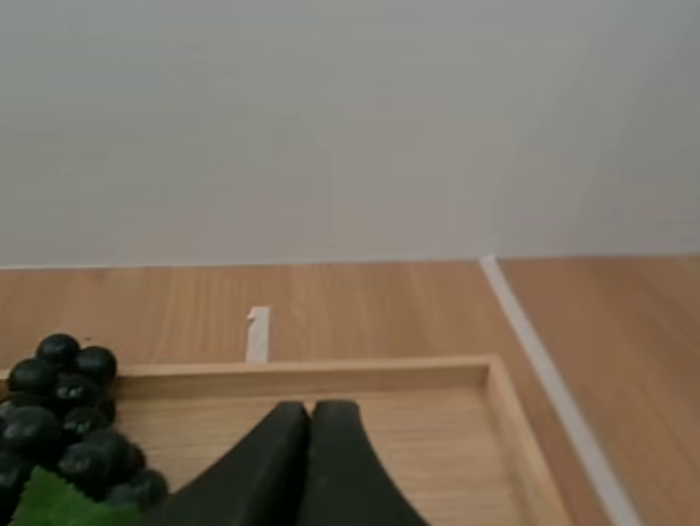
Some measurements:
Q: For the spot at (87, 331) and the spot at (108, 254), whose distance to the camera is larger?
A: The spot at (108, 254)
Q: Of the spot at (673, 510) and the spot at (282, 4), which has the smaller depth?
A: The spot at (673, 510)
Q: What's the distance from my viewpoint to the spot at (449, 187)?
A: Approximately 494 mm
Q: What distance is the spot at (621, 90) from the camera at?
A: Approximately 468 mm
Q: Find the depth of the spot at (266, 331).
A: Approximately 435 mm
